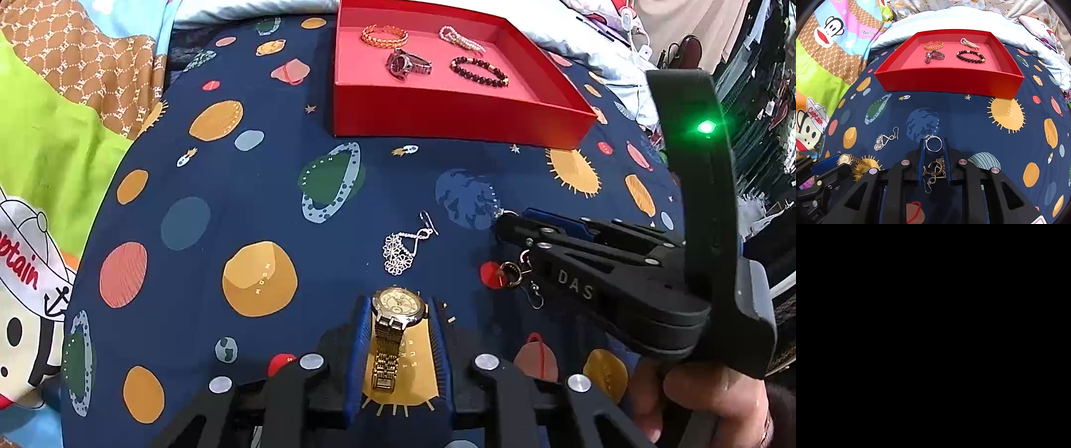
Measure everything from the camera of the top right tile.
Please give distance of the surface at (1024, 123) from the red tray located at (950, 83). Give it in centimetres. 13.3 centimetres or so.
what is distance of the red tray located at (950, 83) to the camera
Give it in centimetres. The depth is 14.8 centimetres.
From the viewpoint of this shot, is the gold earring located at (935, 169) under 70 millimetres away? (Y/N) N
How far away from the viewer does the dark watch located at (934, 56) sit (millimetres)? The dark watch located at (934, 56) sits about 225 millimetres away.
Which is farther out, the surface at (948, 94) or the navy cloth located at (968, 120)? The surface at (948, 94) lies farther out.
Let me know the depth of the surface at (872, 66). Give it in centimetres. It's roughly 29.8 centimetres from the lens.
